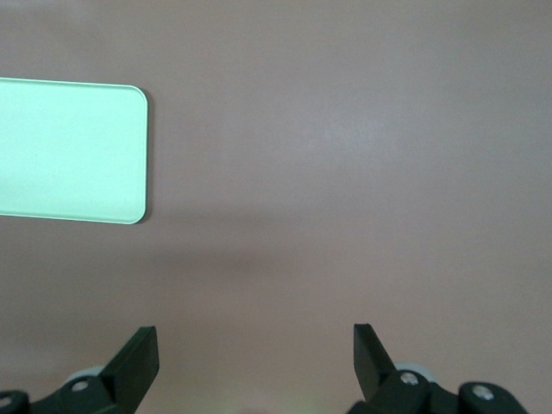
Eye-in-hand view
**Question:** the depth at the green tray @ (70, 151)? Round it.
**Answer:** 65 cm

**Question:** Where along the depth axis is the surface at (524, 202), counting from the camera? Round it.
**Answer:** 63 cm

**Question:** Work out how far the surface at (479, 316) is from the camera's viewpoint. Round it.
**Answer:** 66 cm

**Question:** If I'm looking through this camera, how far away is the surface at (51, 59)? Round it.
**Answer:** 63 cm

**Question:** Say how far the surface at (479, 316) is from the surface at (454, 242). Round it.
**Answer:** 16 cm

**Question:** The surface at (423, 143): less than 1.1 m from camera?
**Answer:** Yes

